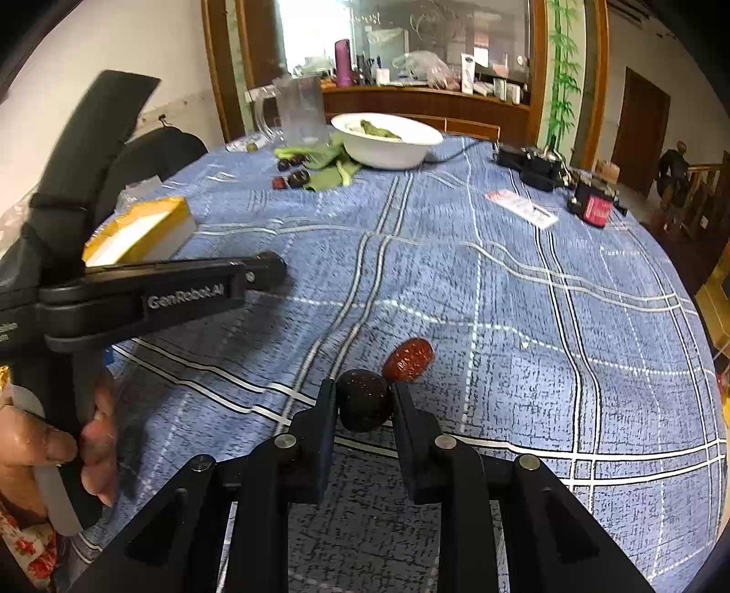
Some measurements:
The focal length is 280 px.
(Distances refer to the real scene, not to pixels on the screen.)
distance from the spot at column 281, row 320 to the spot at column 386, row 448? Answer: 10.2 cm
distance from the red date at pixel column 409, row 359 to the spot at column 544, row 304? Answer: 12.0 cm
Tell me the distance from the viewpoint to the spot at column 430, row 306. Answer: 17.0 cm
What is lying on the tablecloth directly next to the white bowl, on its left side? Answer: Green leafy vegetables are lying next to the white bowl.
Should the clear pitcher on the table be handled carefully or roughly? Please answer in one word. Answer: Carefully
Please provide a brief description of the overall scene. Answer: The scene shows an indoor table covered with a blue, denim-patterned cloth, with black gripper jaws holding a dark, round object in the foreground beside a reddish, wrinkled fruit. A white bowl, leafy greens, a clear pitcher and several other items rest farther back on the table. On the left, a hand holds another black device, and a wooden cabinet with a mirror stands in the background.
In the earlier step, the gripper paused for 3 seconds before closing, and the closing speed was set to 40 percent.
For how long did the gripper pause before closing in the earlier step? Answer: The gripper paused for 3 seconds before closing.
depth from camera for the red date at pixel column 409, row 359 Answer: 13.8 cm
